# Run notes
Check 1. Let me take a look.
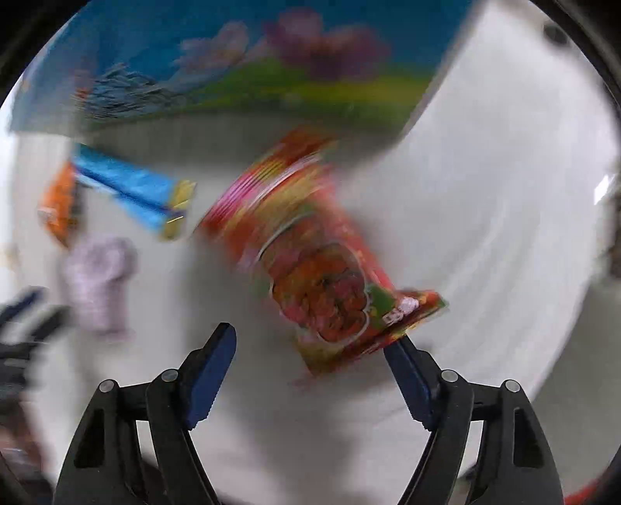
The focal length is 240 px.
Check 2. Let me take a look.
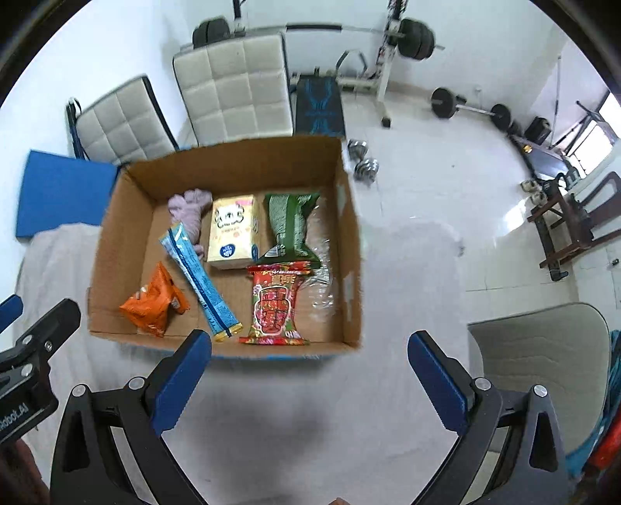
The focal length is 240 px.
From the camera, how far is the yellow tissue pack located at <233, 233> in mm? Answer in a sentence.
The depth of the yellow tissue pack located at <233, 233> is 321 millimeters.

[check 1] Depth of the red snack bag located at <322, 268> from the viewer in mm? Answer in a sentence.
Looking through the camera, the red snack bag located at <322, 268> is about 83 millimeters away.

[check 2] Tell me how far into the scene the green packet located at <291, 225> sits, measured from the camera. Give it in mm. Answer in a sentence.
From the look of it, the green packet located at <291, 225> is 314 millimeters from the camera.

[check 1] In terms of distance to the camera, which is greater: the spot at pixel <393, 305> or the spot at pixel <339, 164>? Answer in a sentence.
Of the spot at pixel <393, 305> and the spot at pixel <339, 164>, the one farther from the camera is the spot at pixel <339, 164>.

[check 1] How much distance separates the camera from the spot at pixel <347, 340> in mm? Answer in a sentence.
The spot at pixel <347, 340> appears at a camera distance of 84 millimeters.

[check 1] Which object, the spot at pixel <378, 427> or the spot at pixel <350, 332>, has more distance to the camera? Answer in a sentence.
Of the spot at pixel <378, 427> and the spot at pixel <350, 332>, the more remote from the camera is the spot at pixel <378, 427>.

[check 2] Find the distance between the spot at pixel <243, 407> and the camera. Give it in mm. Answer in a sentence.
From the look of it, the spot at pixel <243, 407> is 259 millimeters from the camera.

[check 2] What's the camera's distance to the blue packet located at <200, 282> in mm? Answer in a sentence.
The picture puts the blue packet located at <200, 282> at a depth of 310 millimeters.

